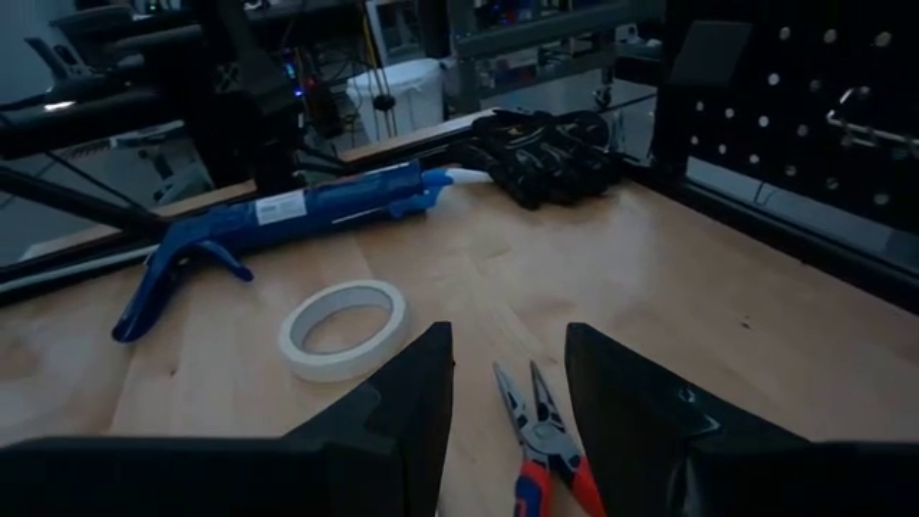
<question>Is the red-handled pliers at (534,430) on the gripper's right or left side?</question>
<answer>right</answer>
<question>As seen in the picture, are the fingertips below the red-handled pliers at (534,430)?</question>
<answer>no</answer>
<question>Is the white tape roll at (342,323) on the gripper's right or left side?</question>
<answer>left</answer>
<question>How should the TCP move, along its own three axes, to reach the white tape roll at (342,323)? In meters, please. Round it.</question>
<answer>left by 0.11, down by 0.13 and forward by 0.24</answer>
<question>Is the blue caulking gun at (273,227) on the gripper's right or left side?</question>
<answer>left</answer>
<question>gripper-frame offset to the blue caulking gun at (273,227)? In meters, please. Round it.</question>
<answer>left by 0.21, down by 0.08 and forward by 0.38</answer>
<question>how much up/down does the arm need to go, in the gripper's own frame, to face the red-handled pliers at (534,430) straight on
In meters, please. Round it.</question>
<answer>down by 0.12</answer>
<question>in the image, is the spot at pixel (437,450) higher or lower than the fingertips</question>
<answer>lower</answer>
